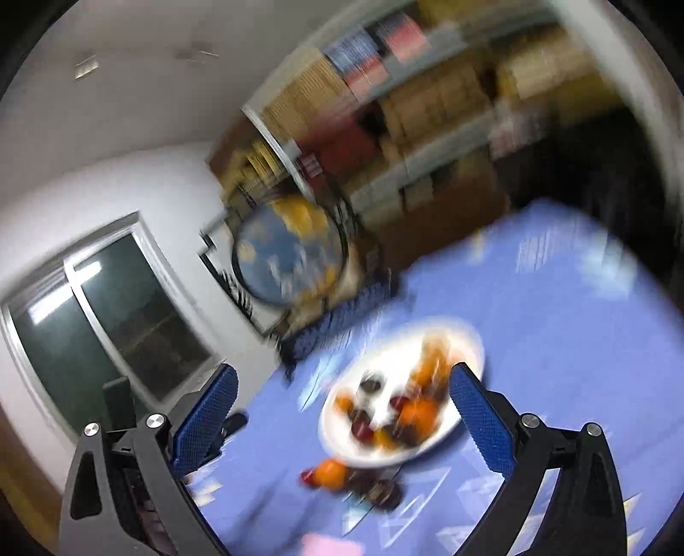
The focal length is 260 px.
Question: Is the spot at (474, 246) nearer the camera than the spot at (225, 316), or is it the reverse?
A. the spot at (225, 316)
B. the spot at (474, 246)
Answer: B.

Question: I'd like the distance from the camera to the spot at (288, 158).
A. 13.0 centimetres
B. 62.5 centimetres
C. 28.6 centimetres
D. 136.9 centimetres
Answer: D.

Question: How much distance lies between the spot at (288, 158) and the spot at (241, 85), point to point?
A. 48.1 centimetres
B. 32.3 centimetres
C. 106.9 centimetres
D. 71.7 centimetres
Answer: D.

Question: In three-dimensional space, how far apart are the spot at (474, 246) and the spot at (225, 316)?
A. 142.6 centimetres
B. 212.3 centimetres
Answer: A.

Question: Find the distance between the spot at (241, 85) and the camera.
A. 44.7 centimetres
B. 75.0 centimetres
C. 125.9 centimetres
Answer: C.

